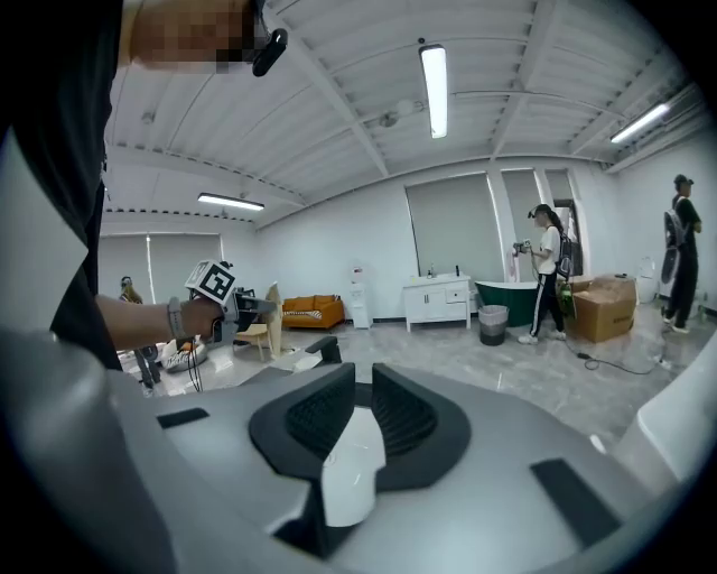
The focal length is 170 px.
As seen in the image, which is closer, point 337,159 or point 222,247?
point 337,159

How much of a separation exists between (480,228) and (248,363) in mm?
4378

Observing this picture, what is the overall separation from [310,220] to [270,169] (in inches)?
62.58

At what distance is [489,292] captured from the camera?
83.26 inches

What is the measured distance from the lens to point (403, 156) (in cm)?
244.1

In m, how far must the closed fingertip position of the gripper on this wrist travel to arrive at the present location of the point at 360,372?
1.890

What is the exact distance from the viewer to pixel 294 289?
4.041m

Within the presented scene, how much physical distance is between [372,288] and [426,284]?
3.825 feet

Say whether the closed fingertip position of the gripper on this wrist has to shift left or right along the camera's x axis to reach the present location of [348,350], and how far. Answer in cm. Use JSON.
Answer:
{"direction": "left", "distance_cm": 21.4}

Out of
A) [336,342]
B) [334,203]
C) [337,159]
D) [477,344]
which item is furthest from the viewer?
[334,203]

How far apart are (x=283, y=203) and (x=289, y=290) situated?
2.162 metres

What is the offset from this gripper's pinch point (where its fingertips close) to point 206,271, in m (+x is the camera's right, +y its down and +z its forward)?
(-0.282, -0.073, 0.137)

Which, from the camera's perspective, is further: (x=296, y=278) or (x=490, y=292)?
(x=296, y=278)

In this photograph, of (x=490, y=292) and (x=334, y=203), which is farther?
(x=334, y=203)

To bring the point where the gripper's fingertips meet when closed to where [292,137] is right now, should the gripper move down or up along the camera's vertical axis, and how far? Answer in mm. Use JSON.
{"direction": "up", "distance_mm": 1888}

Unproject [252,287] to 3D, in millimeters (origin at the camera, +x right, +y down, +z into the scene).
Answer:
(-3039, 126, 4118)

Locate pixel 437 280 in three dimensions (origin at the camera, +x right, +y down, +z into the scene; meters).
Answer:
(1.090, -0.031, 2.408)

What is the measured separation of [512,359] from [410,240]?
2.385m

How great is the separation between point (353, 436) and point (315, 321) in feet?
9.685

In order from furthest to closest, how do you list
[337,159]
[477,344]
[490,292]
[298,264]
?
1. [298,264]
2. [337,159]
3. [490,292]
4. [477,344]

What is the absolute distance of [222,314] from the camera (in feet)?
0.879

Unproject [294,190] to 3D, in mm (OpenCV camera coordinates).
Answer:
(-1439, -1905, 3070)

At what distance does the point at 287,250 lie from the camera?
13.041 feet

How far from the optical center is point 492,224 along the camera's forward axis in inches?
96.91

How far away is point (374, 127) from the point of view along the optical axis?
1738 millimetres

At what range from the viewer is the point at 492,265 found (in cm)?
255.1

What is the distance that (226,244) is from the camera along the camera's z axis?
139.15 inches
